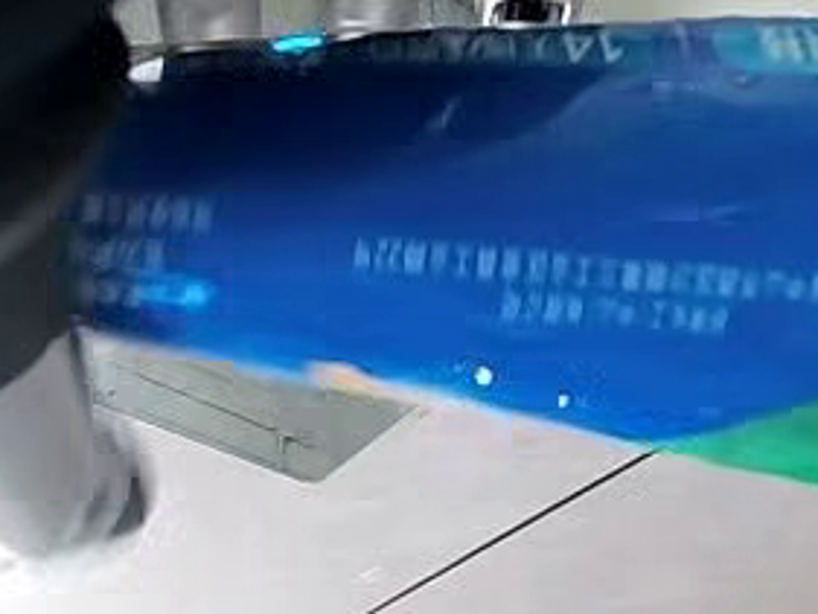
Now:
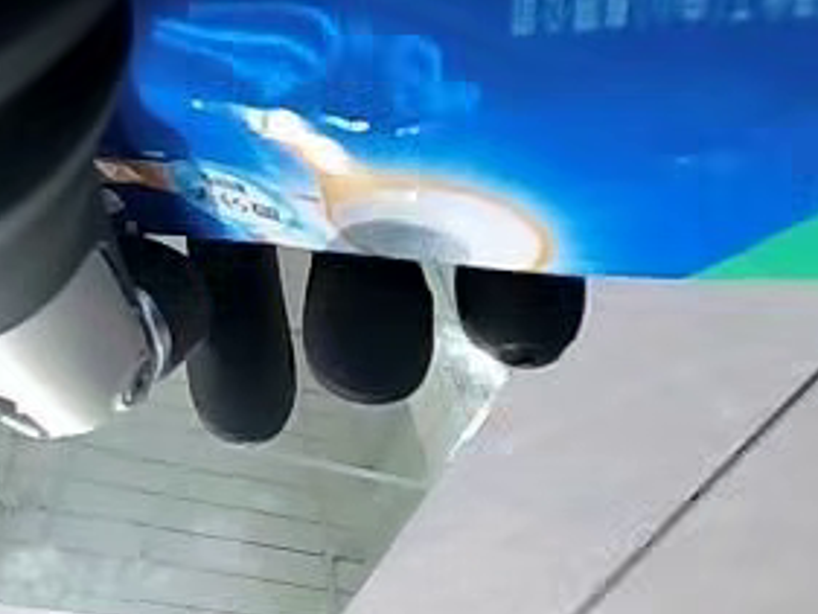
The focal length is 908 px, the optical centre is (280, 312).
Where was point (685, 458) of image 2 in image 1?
hidden
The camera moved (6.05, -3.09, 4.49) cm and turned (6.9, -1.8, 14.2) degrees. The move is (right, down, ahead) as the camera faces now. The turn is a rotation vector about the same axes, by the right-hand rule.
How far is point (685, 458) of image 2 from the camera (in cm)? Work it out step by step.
Match in image 1: hidden, so can't triangulate
Depth by eye ≈ 62.7 cm
